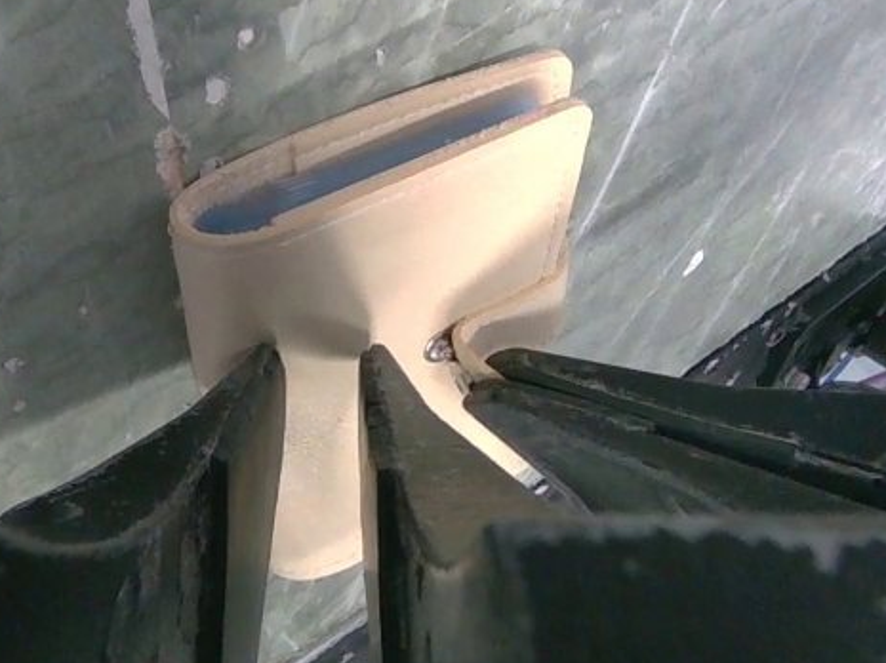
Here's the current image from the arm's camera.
The axial distance from the jaws to the tan card holder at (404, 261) is 9 mm.
Taken left-right from the claw, the tan card holder is located 15 mm to the right.
